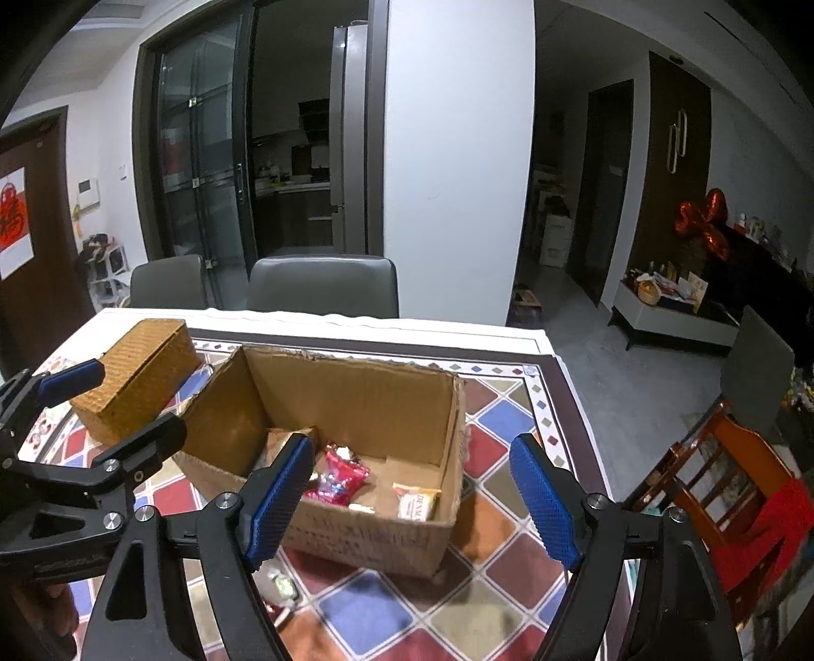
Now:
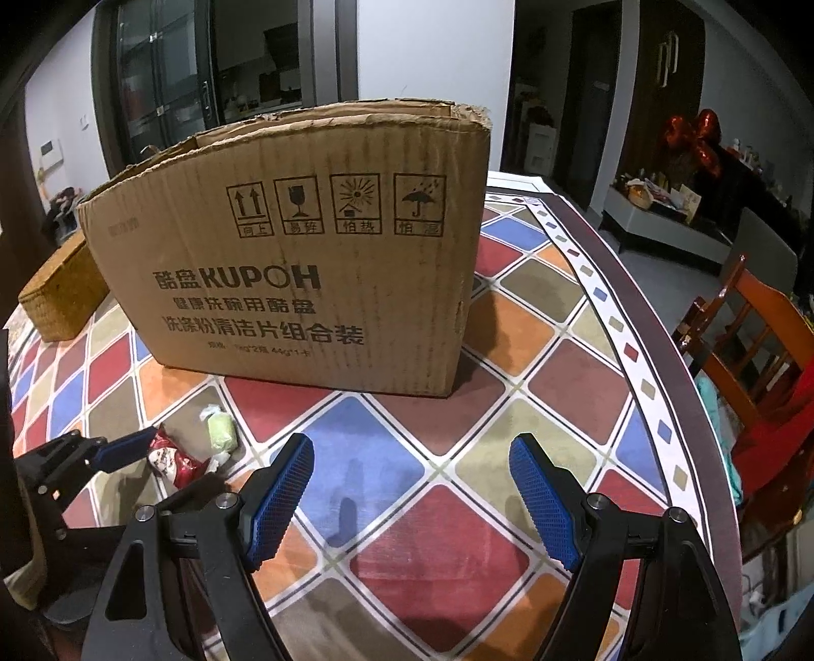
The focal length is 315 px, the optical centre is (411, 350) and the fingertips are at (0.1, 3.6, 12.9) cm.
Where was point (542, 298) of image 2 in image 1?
[513, 496]
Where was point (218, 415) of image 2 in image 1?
[281, 576]
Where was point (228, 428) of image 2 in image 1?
[290, 585]
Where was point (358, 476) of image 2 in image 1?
[373, 620]
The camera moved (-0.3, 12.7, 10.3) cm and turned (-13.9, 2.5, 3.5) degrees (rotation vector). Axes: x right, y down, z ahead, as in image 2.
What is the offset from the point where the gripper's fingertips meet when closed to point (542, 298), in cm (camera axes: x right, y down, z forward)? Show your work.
Same point in image 1: (513, 496)
Lens distortion: too large to triangulate
Depth by eye ≈ 25.9 cm
Right of the camera ≈ 11.6 cm
Down from the camera ≈ -4.6 cm
Offset = (right, down, depth) - fingertips = (11.6, -4.6, 25.9) - (0.1, 3.6, 12.9) = (11.5, -8.2, 13.0) cm
If I closed now, would that point be between the fingertips? no
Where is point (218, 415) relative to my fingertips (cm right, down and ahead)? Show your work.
Same point in image 1: (281, 576)
Lens distortion: too large to triangulate
Depth by eye ≈ 17.0 cm
Right of the camera ≈ -12.3 cm
Down from the camera ≈ 4.1 cm
Offset = (right, down, depth) - fingertips = (-12.3, 4.1, 17.0) - (0.1, 3.6, 12.9) = (-12.4, 0.5, 4.1) cm
If I closed now, would that point be between the fingertips? no
